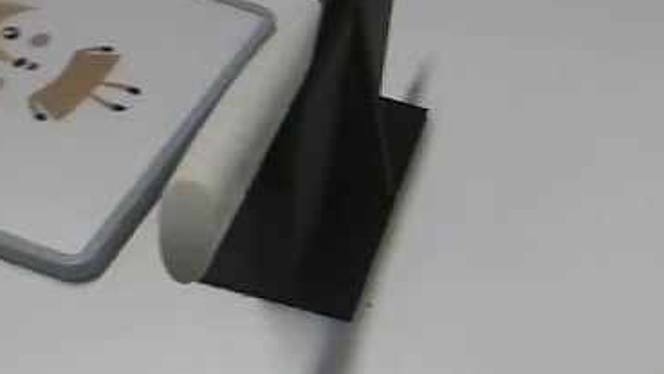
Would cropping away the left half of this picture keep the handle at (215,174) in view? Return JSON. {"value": "no"}
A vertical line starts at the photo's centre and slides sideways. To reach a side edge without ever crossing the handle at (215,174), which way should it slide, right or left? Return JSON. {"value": "right"}
